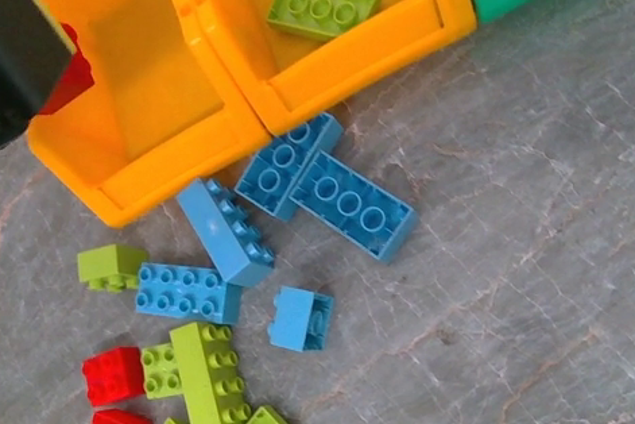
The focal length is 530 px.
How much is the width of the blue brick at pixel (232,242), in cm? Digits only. 2.8
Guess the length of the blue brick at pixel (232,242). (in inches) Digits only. 2.8
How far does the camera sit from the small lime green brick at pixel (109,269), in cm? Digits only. 32.7
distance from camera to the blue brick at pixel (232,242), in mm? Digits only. 294
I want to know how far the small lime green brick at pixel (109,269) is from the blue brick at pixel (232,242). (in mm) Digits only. 89
